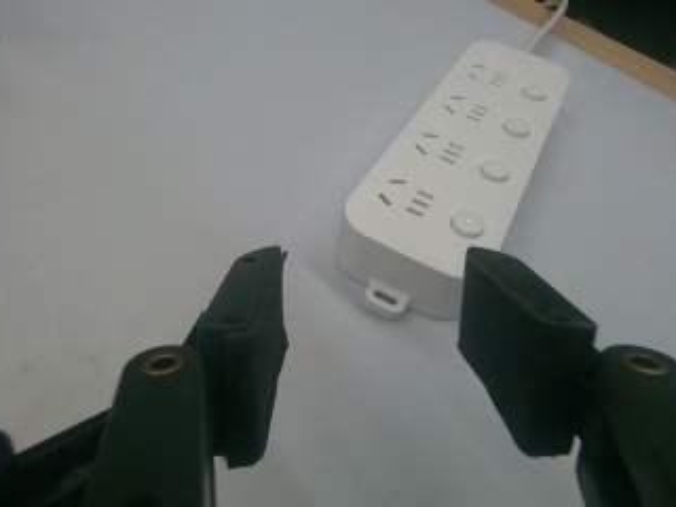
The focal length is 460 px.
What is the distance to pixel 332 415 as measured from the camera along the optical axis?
17.3 centimetres

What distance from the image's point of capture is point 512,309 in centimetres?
8.1

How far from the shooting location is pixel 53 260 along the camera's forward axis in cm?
19.8

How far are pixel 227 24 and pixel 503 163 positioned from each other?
24.4cm

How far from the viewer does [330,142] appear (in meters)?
0.273

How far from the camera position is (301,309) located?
0.654 feet

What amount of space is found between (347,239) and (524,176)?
0.095m

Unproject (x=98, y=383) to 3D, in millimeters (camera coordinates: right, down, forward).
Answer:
(-90, 49, 168)

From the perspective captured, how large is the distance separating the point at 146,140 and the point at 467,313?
22.1 centimetres

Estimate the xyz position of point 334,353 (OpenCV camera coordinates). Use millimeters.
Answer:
(-1, 41, 189)

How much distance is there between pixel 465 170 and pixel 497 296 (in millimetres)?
148

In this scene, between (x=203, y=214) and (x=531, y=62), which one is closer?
(x=203, y=214)

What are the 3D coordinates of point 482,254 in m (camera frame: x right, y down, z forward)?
(0.030, 0.000, 0.097)

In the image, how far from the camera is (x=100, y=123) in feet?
0.847

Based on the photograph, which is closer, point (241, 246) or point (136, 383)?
point (136, 383)

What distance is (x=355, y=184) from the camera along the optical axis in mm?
253

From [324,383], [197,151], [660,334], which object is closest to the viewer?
[324,383]

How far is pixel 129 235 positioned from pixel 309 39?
0.218 metres

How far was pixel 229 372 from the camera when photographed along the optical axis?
72 mm

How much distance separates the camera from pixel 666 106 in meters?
0.341

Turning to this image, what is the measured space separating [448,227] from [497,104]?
0.105m

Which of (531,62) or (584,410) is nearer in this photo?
(584,410)

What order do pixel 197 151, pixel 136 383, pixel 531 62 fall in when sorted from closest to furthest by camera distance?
pixel 136 383 → pixel 197 151 → pixel 531 62
